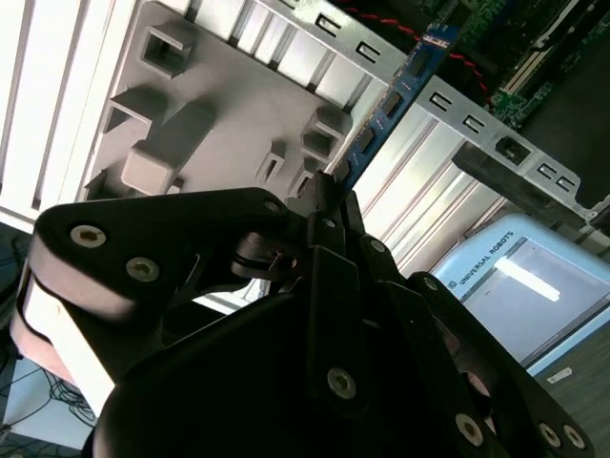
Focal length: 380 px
Question: depth of the ram near <400, 86>
A) 3.1 cm B) 6.8 cm C) 31.2 cm D) 14.5 cm
Answer: D) 14.5 cm

Question: quick q: the plate near <219, 95> under 23 cm from the cam?
A) Yes B) No
Answer: B) No

Question: Relative to the camera, is pixel <609, 239> farther off than pixel <124, 133>?
A) Yes B) No
Answer: A) Yes

Question: Okay, how far behind pixel <433, 378> does pixel <42, 410> sit?
A) 300.3 cm B) 164.7 cm C) 547.3 cm
Answer: B) 164.7 cm

Question: Compared with pixel <174, 258>, is pixel <50, 85> farther from the camera?
A) No B) Yes
Answer: B) Yes

Question: For this image, is pixel <50, 436> less than 140 cm away from the camera?
A) No B) Yes
Answer: A) No

